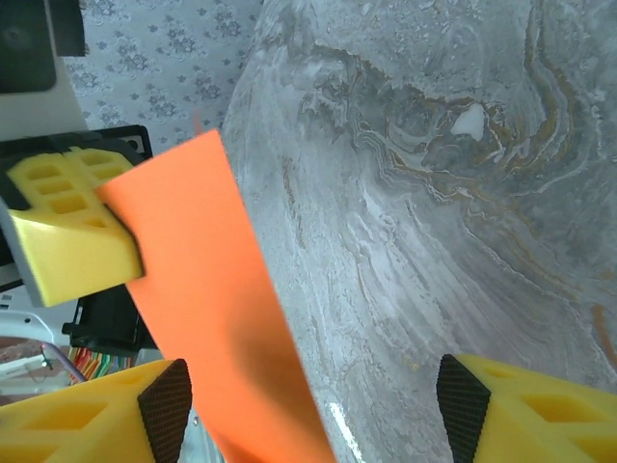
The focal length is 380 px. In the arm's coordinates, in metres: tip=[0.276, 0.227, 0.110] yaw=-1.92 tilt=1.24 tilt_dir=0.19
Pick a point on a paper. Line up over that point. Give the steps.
Paper: at (212, 299)
Where the gripper would land: (531, 391)
Error right in the image ≈ -0.020 m
Error up in the image ≈ 0.022 m
Image right, in the arm's axes = (cos(yaw), sin(yaw)) = (cos(-1.92), sin(-1.92)) = (-0.342, -0.940)
Image up, in the arm's axes = (-sin(yaw), cos(yaw)) = (0.940, -0.342)
Move = error right × image right + error up × image up = -0.020 × (-0.342, -0.940) + 0.022 × (0.940, -0.342) = (0.028, 0.011) m
Target = tip + move = (0.276, 0.227) + (0.028, 0.011) = (0.304, 0.238) m
Distance to move = √(0.028² + 0.011²) = 0.030 m
Lined up before the move (within 0.02 m)? 0.030 ≥ 0.02, so no
